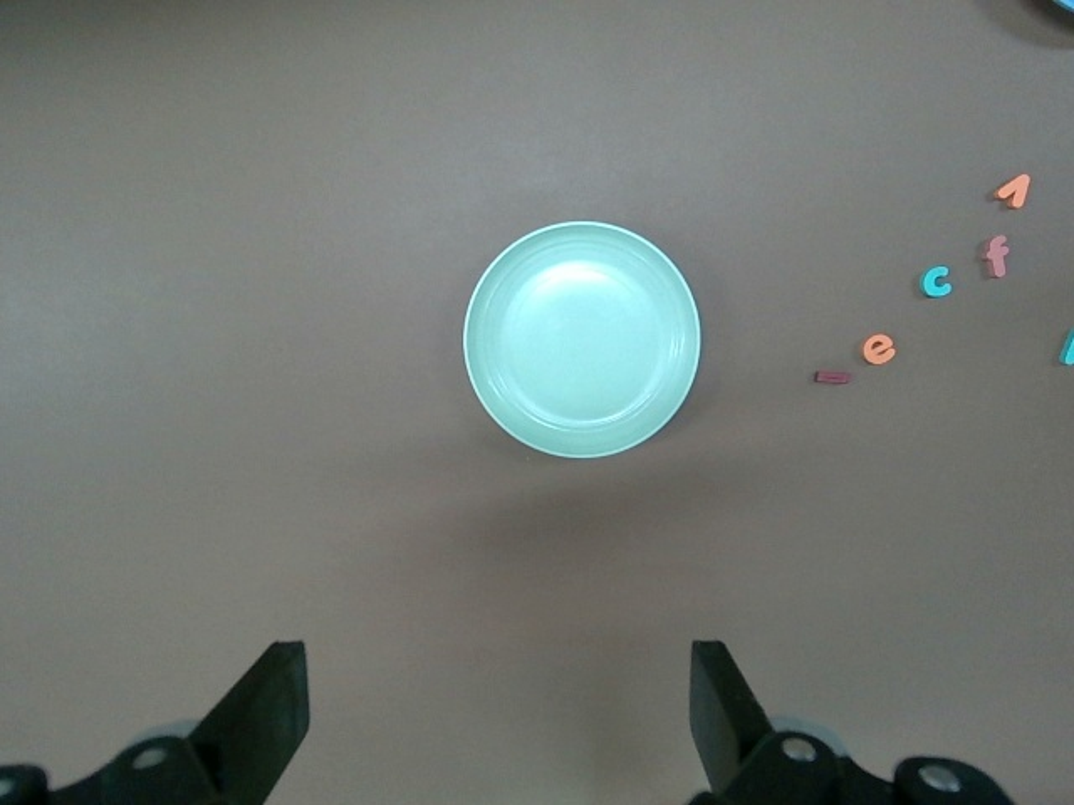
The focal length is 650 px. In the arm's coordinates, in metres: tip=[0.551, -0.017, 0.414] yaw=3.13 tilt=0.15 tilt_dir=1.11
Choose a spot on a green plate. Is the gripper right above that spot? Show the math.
Green plate: pixel (581, 339)
Where the gripper would land: (561, 375)
Error right in the image: about 0.017 m
Error up in the image: about 0.031 m
Image right, in the arm's axes = (cos(yaw), sin(yaw)) = (cos(3.13), sin(3.13)) = (-1.000, 0.012)
Image up, in the arm's axes = (-sin(yaw), cos(yaw)) = (-0.012, -1.000)
Move = error right * image right + error up * image up = 0.017 * (-1.000, 0.012) + 0.031 * (-0.012, -1.000) = (-0.017, -0.031) m
Goal = tip + move = (0.551, -0.017) + (-0.017, -0.031) = (0.534, -0.048) m
Length of the move = sqrt((-0.017)^2 + (-0.031)^2) = 0.035 m
Lined up (within 0.02 m)? 0.035 >= 0.02, so no
